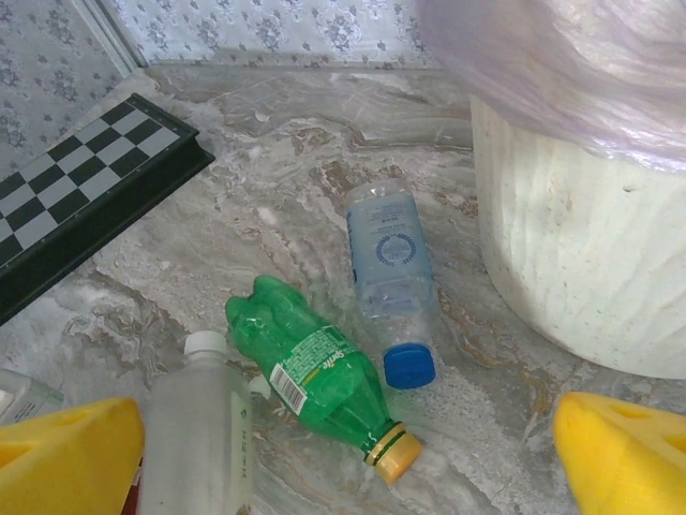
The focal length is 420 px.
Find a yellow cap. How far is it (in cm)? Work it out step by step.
Position in the image: (401, 444)
Endpoints: (377, 471), (413, 435)
Size in pixels = √((413 − 377)² + (471 − 435)²) = 51 px
Physical size ≈ 2.9 cm
Depth = focal length × physical size / size in pixels = 420 × 2.9 / 51 = 23.9 cm
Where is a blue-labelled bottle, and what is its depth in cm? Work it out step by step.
Position in the image: (391, 265)
Endpoints: (356, 293), (432, 276)
Size in pixels = √((432 − 356)² + (293 − 276)²) = 78 px
Physical size ≈ 5.4 cm
Depth = focal length × physical size / size in pixels = 420 × 5.4 / 78 = 29.1 cm
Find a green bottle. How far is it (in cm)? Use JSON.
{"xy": [317, 370], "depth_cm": 25.3}
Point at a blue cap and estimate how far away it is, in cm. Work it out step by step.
Position in the image: (408, 362)
Endpoints: (385, 370), (432, 361)
Size in pixels = √((432 − 385)² + (370 − 361)²) = 48 px
Physical size ≈ 3.1 cm
Depth = focal length × physical size / size in pixels = 420 × 3.1 / 48 = 27.1 cm
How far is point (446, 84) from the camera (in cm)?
49.2
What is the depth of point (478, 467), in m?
0.26
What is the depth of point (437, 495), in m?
0.25
